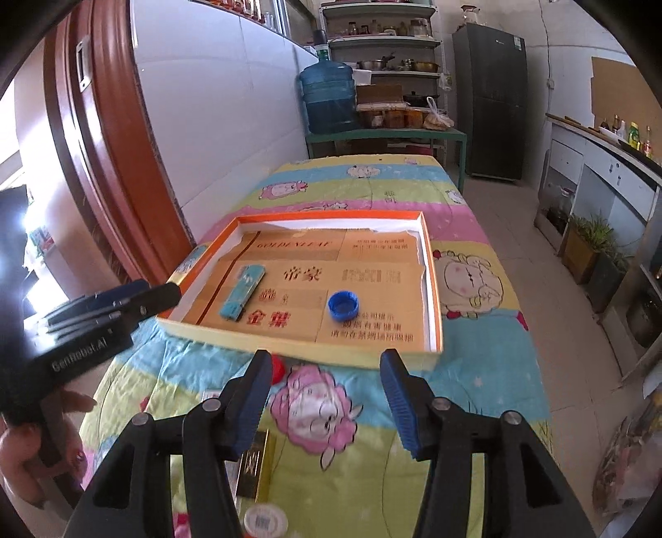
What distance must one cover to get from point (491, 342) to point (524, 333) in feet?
0.15

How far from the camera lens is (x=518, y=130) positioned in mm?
1435

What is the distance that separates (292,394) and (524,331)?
0.790 ft

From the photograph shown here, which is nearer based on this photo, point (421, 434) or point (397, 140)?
point (421, 434)

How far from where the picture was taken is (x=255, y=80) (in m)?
0.57

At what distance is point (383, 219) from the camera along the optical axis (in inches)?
13.91

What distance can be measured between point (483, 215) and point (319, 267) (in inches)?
60.47

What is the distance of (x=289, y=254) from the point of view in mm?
347

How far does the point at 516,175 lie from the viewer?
171.9cm

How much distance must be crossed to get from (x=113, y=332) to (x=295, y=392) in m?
0.15

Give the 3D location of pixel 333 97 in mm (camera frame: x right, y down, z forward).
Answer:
(22, -953, 997)

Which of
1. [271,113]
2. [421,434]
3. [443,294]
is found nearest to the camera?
[421,434]

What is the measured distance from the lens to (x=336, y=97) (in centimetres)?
99.8

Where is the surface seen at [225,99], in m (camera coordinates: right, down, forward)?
(-0.252, -0.462, 0.455)

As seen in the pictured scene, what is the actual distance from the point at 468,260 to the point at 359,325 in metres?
0.18

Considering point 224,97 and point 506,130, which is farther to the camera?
point 506,130

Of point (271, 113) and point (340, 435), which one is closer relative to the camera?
point (340, 435)

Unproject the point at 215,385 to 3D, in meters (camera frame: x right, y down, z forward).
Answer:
(-0.110, 0.093, 0.216)

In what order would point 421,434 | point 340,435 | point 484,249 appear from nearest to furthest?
point 421,434 → point 340,435 → point 484,249

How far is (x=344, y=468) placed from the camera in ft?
0.50

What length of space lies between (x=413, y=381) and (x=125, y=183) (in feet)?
1.40

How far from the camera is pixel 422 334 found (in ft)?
0.75

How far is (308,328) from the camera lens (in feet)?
0.83
